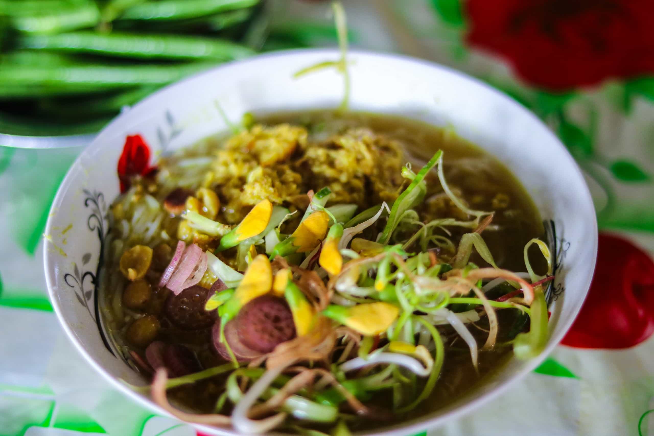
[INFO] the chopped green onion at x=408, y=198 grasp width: 0.6cm
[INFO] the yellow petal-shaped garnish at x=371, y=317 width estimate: 1.0cm
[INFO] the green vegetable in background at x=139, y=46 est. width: 1.1cm
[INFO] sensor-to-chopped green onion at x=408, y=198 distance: 23.4cm
